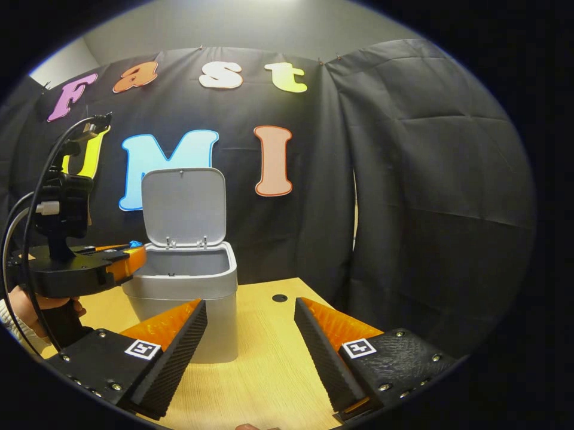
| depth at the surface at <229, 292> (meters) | 0.250 |
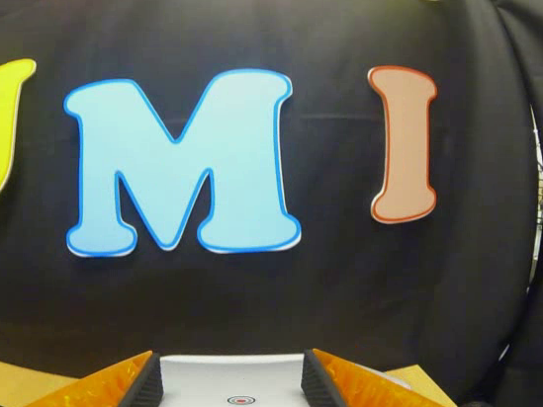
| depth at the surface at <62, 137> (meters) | 0.398 |
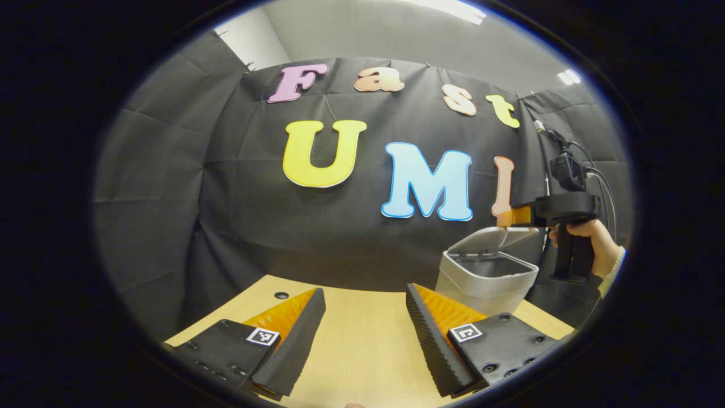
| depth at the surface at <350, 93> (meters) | 0.753 |
